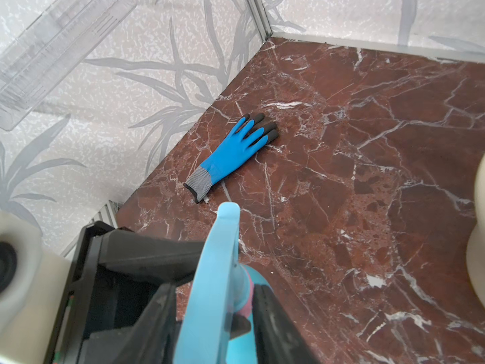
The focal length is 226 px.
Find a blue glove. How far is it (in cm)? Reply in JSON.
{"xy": [233, 150], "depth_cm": 52.2}
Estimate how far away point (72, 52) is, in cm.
52.0
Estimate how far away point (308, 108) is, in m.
0.498
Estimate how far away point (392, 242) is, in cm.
31.6
